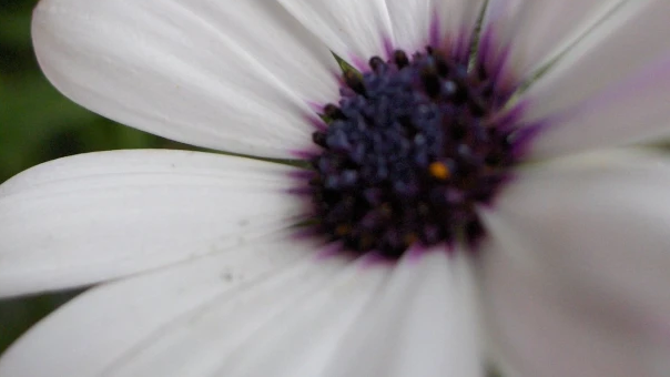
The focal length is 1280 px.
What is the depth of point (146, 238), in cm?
6.6
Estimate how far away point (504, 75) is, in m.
0.073
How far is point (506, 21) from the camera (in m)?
0.072
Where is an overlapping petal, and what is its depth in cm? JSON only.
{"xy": [105, 220], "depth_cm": 6.6}
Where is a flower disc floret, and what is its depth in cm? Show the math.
Location: (409, 154)
Edge pixels: (338, 238), (480, 68)
Apparent span = √((480 − 338)² + (238 − 68)²) = 222 px
True span ≈ 1.3 cm
Depth = focal length × true span / apparent span = 1280 × 1.3 / 222 = 7.5 cm
